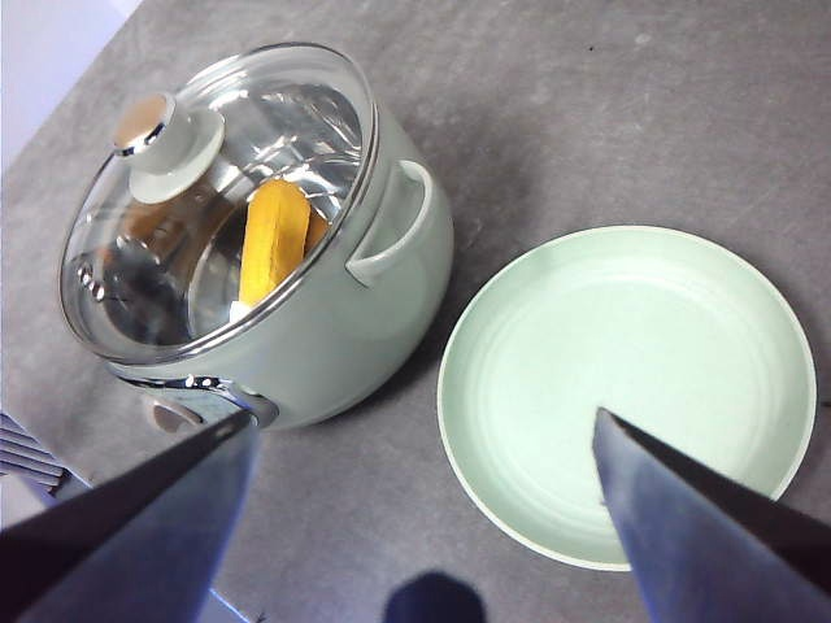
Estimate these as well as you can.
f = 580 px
### How do I get my jaws over to the lid at <283, 110>? Need all three directions. Use centimetres. A rough figure will do. Answer in a sentence.
In the tool frame, the lid at <283, 110> is offset from the fingertips by 11 centimetres left, 5 centimetres up and 35 centimetres forward.

